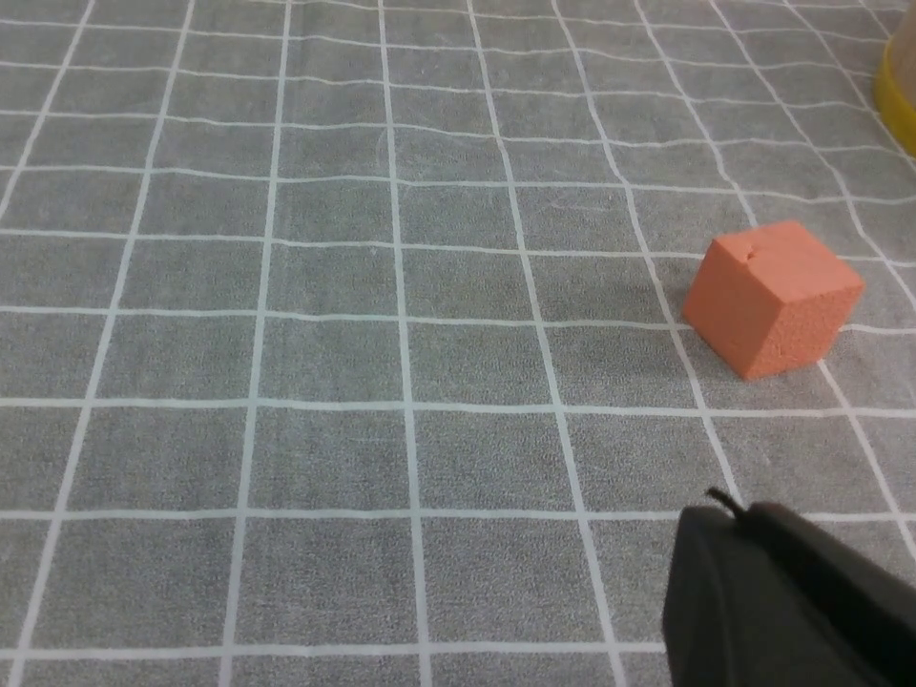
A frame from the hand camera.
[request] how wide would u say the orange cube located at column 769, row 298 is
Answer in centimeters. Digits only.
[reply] 5.4
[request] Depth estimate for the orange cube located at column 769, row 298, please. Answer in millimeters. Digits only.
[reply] 273
